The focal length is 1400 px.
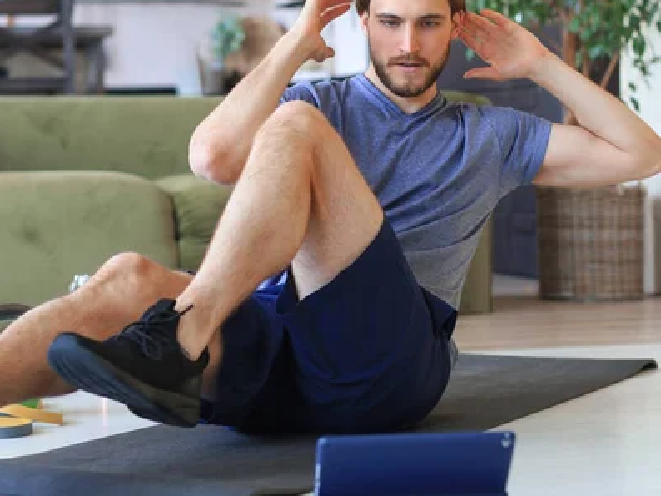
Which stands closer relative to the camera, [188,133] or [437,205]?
[437,205]

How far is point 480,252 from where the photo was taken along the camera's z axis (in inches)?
170

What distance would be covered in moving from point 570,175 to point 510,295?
9.35 feet

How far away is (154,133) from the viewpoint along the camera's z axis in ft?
14.2

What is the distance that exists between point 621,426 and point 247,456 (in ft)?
2.29

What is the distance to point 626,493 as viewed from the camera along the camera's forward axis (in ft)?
6.06

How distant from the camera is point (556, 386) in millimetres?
2758

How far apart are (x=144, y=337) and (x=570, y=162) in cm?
86

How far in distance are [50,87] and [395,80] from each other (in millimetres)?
4375

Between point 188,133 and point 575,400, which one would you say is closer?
point 575,400

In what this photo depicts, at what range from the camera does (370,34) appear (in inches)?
82.2

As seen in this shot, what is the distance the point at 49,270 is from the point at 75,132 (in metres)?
0.64

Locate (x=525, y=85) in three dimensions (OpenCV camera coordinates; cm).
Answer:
(78, -65, 567)

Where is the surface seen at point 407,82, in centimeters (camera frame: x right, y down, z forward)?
(11, -24, 205)

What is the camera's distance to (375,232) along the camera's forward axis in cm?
180

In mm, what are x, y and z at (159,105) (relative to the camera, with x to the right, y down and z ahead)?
(-533, -443, 4340)

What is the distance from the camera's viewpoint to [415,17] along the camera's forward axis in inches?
80.2

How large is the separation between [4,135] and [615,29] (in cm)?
195

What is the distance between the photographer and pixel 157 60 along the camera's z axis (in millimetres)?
9000

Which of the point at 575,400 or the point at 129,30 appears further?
the point at 129,30

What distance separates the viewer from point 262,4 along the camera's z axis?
9248 mm

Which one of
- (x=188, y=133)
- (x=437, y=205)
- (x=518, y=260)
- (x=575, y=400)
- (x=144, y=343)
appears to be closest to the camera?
(x=144, y=343)

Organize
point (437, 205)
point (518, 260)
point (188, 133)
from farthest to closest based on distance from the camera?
point (518, 260), point (188, 133), point (437, 205)
